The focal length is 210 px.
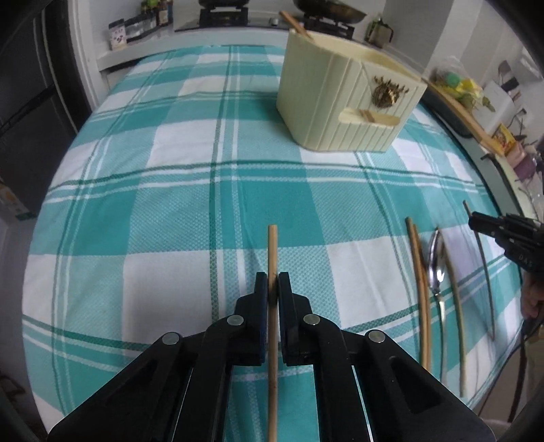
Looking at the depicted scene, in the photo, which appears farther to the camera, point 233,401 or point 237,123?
point 237,123

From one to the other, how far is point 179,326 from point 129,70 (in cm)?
59.5

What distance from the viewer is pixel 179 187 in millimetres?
187

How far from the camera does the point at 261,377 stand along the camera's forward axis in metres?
0.121

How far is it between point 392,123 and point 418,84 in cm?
6.7

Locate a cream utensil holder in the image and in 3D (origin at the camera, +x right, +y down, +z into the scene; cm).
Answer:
[343,98], at (7.2, -12.4, 16.9)

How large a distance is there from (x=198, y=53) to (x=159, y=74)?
0.146m

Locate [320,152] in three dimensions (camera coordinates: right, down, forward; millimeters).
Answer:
(60, -87, 236)

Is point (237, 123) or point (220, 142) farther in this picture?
point (237, 123)

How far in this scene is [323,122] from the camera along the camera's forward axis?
19.8 cm

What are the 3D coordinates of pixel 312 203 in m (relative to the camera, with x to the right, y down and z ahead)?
(0.041, -0.021, 0.198)

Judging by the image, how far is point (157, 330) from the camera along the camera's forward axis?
12.6 centimetres

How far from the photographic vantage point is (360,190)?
21.5 cm

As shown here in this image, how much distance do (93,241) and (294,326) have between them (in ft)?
0.636

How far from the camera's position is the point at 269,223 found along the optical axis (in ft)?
0.595

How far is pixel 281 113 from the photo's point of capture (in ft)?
0.849

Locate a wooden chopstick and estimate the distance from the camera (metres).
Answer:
[272,248], 0.136 metres

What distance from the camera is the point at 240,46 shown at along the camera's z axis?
42.8 cm

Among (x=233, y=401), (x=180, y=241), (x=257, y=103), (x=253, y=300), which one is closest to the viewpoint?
(x=253, y=300)
